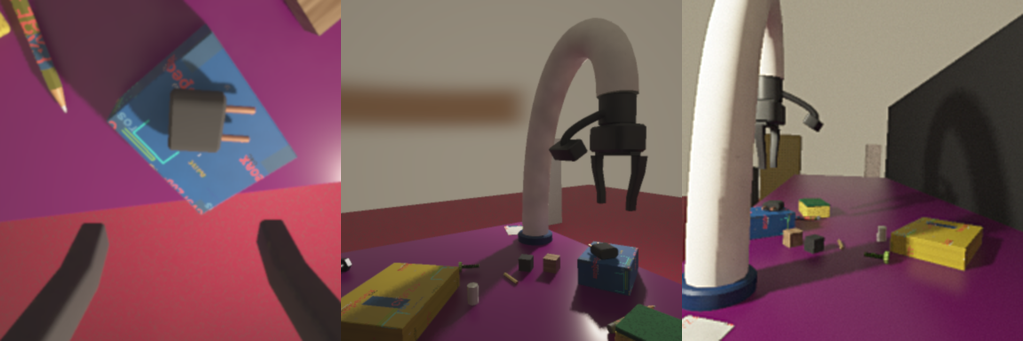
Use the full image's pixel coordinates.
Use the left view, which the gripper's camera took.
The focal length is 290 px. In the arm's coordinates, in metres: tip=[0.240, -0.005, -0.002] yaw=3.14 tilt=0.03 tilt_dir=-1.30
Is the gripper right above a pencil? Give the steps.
Pencil: pixel (29, 25)
Where the gripper would land: (181, 150)
Gap right in the image ≈ -0.098 m
Gap up in the image ≈ 0.066 m
Image right, in the arm's axes = (cos(yaw), sin(yaw)) = (cos(3.14), sin(3.14)) = (-1.000, 0.002)
Image up, in the arm's axes = (-sin(yaw), cos(yaw)) = (-0.002, -1.000)
Move = gap right × image right + gap up × image up = -0.098 × (-1.000, 0.002) + 0.066 × (-0.002, -1.000) = (0.098, -0.066) m
New position = tip + move = (0.240, -0.005) + (0.098, -0.066) = (0.338, -0.071) m
Distance to move = √(0.098² + (-0.066)²) = 0.118 m
Lined up (within 0.02 m)? 0.118 ≥ 0.02, so no
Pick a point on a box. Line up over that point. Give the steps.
Box: pixel (200, 168)
Where the gripper would land: (181, 150)
Gap right in the image ≈ 0.013 m
Gap up in the image ≈ -0.023 m
Image right, in the arm's axes = (cos(yaw), sin(yaw)) = (cos(3.14), sin(3.14)) = (-1.000, 0.002)
Image up, in the arm's axes = (-sin(yaw), cos(yaw)) = (-0.002, -1.000)
Move = gap right × image right + gap up × image up = 0.013 × (-1.000, 0.002) + (-0.023) × (-0.002, -1.000) = (-0.013, 0.023) m
New position = tip + move = (0.240, -0.005) + (-0.013, 0.023) = (0.227, 0.018) m
Distance to move = √((-0.013)² + 0.023²) = 0.026 m
Lined up to begin with (within 0.02 m)? 0.026 ≥ 0.02, so no
